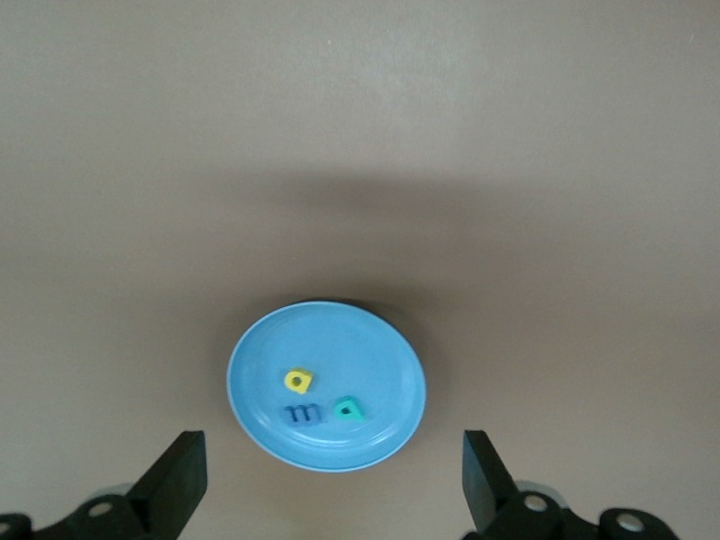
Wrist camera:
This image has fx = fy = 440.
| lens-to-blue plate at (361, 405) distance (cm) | 45.6 |
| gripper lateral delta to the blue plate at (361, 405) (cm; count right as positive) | 0.8 |
